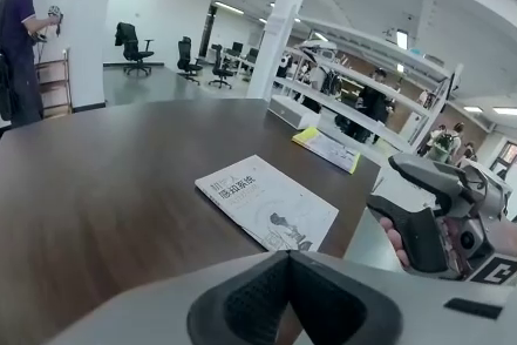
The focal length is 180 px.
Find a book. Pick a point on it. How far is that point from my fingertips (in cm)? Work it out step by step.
Where the fingertips would meet: pixel (296, 246), depth ≈ 11.0 cm
Book: pixel (262, 198), depth ≈ 37.0 cm
Ahead = object depth − fingertip depth = 37.0 − 11.0 = 26.0 cm
Right of the fingertips ≈ -5.5 cm
Down from the fingertips ≈ 1.8 cm
Total distance = √(ahead² + right² + down²) = √(26.0² + (-5.5)² + 1.8²) = 26.6 cm
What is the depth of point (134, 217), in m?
0.234
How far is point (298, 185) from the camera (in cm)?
45.6
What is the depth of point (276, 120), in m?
0.819
